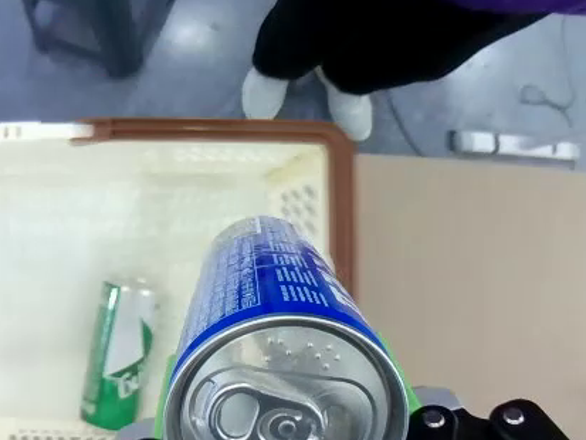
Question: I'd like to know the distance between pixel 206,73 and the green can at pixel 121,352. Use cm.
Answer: About 107.4 cm.

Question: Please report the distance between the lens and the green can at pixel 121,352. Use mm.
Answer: About 400 mm.

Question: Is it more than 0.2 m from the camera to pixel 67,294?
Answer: Yes.

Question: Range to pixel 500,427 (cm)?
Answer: About 10.1 cm.

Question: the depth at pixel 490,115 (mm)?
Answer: About 1494 mm.

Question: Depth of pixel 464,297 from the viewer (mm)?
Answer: About 530 mm.

